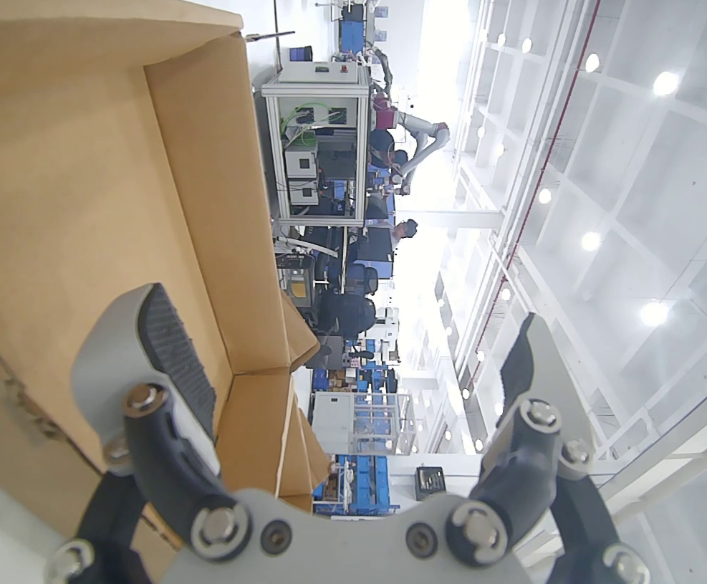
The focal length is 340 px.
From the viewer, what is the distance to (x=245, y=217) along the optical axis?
278 millimetres

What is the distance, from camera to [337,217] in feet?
10.568

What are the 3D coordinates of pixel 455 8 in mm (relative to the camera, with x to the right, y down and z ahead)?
(1351, -3768, 4455)

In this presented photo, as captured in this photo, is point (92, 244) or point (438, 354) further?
point (438, 354)

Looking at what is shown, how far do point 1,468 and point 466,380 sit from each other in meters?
5.302

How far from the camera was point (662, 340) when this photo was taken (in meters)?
2.301

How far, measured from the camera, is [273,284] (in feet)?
1.052

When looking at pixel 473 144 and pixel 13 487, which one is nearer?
pixel 13 487

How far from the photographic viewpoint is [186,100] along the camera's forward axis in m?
0.222

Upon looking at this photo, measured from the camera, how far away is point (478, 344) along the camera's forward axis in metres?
4.778

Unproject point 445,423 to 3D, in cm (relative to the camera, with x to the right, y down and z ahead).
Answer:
(142.0, 202.2, 521.7)

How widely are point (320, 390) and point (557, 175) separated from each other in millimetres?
5173

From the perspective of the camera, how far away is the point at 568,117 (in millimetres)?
3268

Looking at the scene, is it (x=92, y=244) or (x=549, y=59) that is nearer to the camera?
(x=92, y=244)

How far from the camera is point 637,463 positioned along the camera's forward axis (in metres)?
2.074

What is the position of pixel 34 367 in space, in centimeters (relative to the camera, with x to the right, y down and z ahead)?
(-13.3, 3.1, 13.3)

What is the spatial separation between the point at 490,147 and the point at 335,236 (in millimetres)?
2659

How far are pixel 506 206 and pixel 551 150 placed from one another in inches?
33.17

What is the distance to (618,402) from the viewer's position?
98.45 inches

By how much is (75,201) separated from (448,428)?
18.680 ft

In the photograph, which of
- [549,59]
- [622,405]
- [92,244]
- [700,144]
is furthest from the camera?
[549,59]

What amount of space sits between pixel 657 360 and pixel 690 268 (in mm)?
687

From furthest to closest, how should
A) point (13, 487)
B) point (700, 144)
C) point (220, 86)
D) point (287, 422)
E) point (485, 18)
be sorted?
point (485, 18), point (700, 144), point (287, 422), point (220, 86), point (13, 487)
